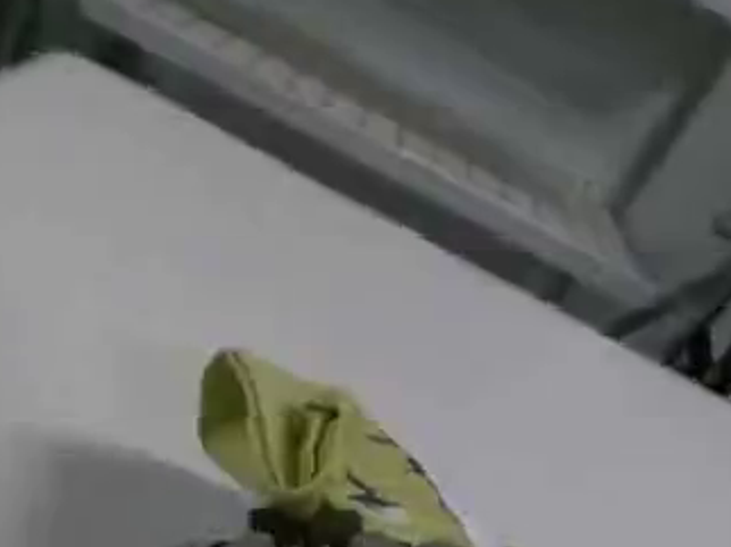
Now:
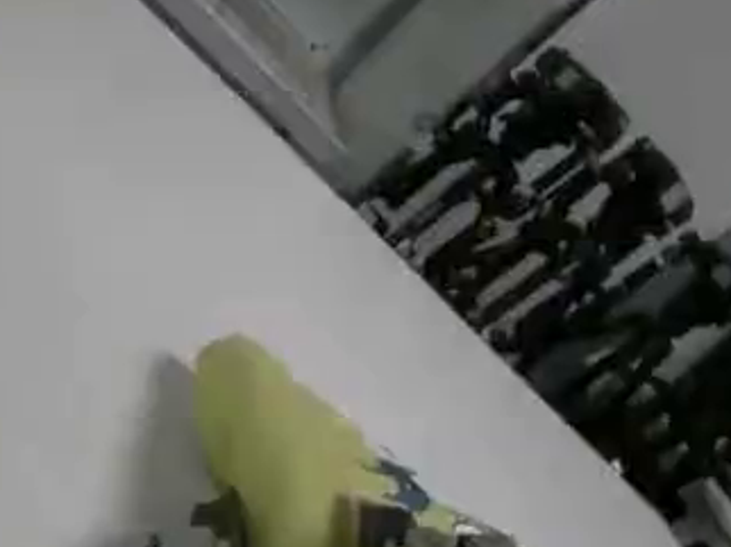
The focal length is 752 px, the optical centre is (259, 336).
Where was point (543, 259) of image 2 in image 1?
out of view
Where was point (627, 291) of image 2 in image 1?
out of view
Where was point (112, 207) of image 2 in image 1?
[578, 529]
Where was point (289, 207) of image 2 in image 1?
[673, 434]
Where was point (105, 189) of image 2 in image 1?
[566, 512]
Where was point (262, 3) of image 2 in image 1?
[529, 159]
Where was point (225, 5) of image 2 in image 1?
[503, 182]
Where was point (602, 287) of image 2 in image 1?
out of view
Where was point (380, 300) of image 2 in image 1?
out of view
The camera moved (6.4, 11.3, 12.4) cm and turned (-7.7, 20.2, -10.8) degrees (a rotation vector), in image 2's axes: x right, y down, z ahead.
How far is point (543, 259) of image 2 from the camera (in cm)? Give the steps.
In image 1: out of view, so can't triangulate
Depth by eye ~ 135.8 cm
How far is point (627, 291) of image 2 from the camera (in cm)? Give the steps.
In image 1: out of view, so can't triangulate
Depth by eye ~ 157.5 cm
